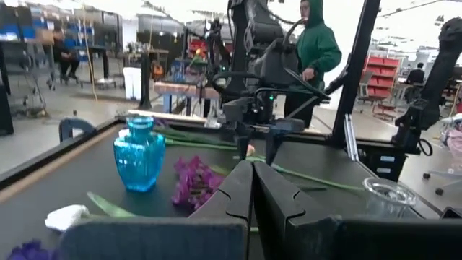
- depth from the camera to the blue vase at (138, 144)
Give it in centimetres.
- 39 cm
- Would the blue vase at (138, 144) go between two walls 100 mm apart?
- Yes
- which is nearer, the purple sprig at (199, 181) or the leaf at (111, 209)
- The leaf
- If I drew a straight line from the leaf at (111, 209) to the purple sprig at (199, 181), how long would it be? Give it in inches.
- 6 in
